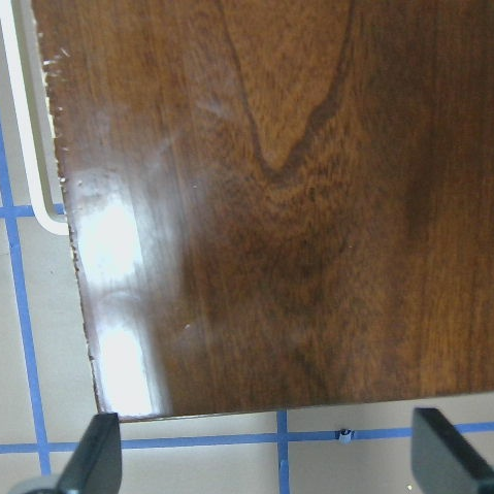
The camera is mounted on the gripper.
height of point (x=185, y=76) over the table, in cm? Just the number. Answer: 0.0
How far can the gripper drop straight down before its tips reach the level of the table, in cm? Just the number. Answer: 7.5
